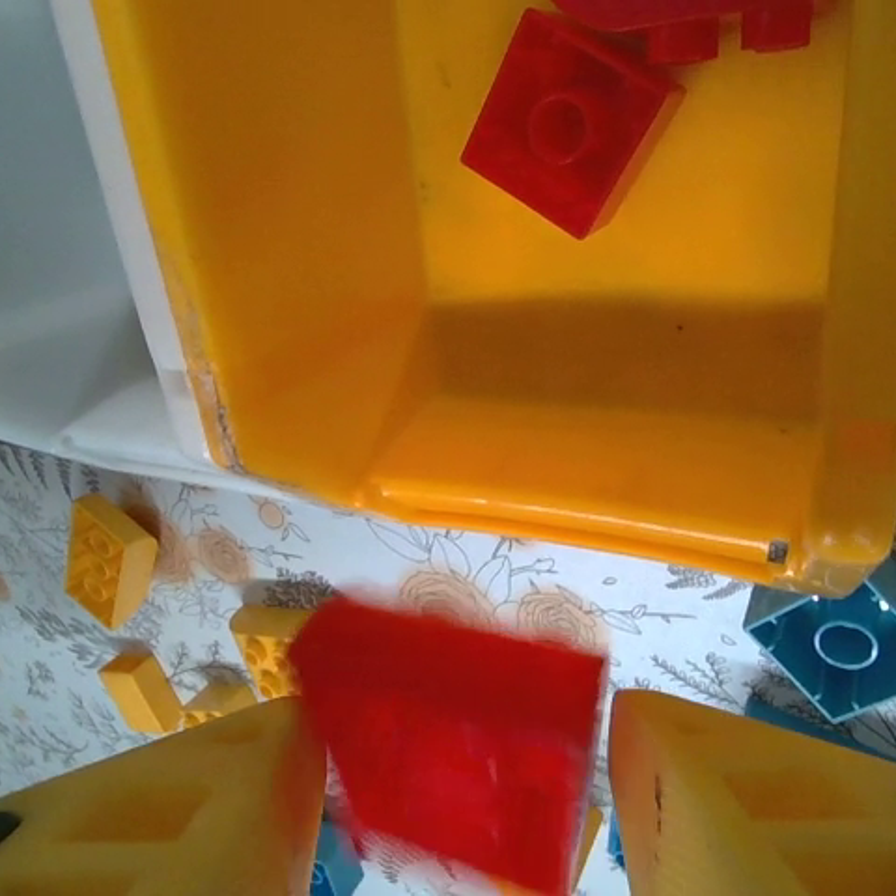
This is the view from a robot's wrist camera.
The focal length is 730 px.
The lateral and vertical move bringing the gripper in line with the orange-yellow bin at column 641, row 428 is 0.044 m to the right and 0.001 m up.
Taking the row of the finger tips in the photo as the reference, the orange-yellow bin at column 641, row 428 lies above it.
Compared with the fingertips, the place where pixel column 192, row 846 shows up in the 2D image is lower.
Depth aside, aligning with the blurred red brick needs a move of 0.002 m to the left and 0.001 m down.
